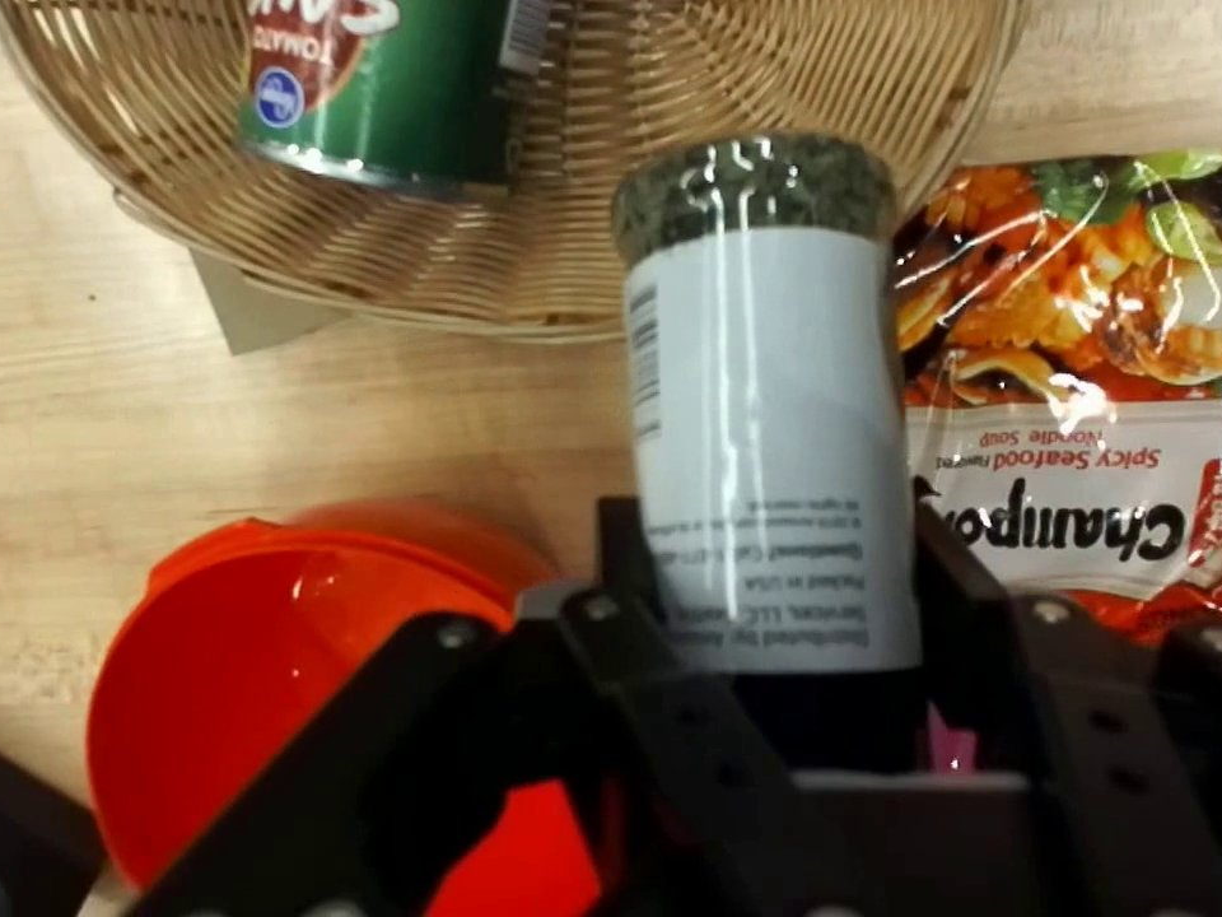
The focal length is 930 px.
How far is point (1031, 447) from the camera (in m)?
0.235
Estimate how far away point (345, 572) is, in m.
0.301
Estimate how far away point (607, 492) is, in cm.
29.0
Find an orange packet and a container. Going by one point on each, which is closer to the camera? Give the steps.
Orange packet: at (1120, 306), depth ~ 23.1 cm
Container: at (765, 422), depth ~ 13.2 cm
Compare the depths: 13.2 < 23.1
Closer: container
